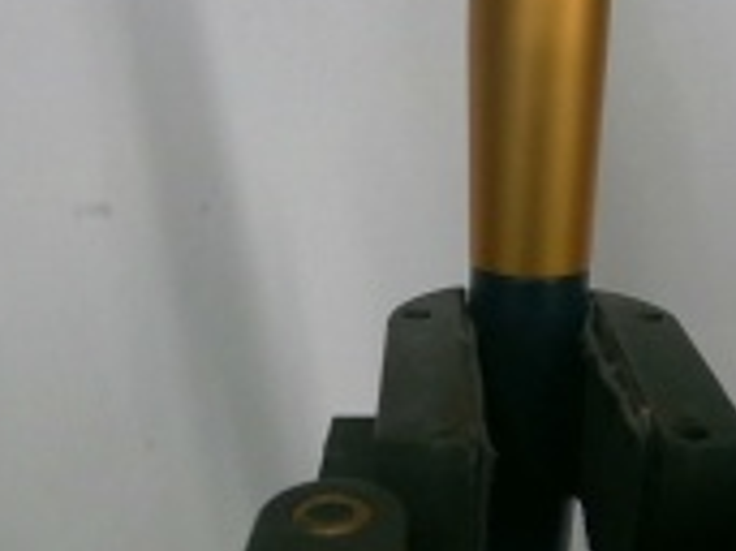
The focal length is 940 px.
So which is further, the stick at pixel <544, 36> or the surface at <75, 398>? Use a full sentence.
Of the stick at pixel <544, 36> and the surface at <75, 398>, the more distant from the viewpoint is the surface at <75, 398>.
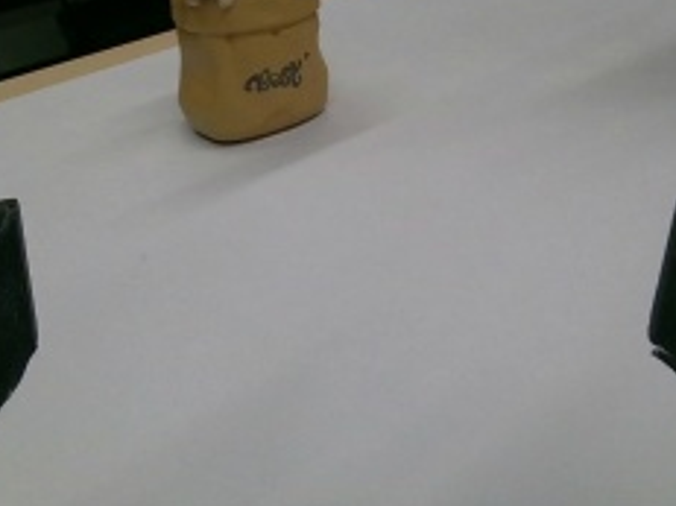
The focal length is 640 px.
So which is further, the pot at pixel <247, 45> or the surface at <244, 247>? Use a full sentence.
Of the pot at pixel <247, 45> and the surface at <244, 247>, the more distant from the viewpoint is the pot at pixel <247, 45>.
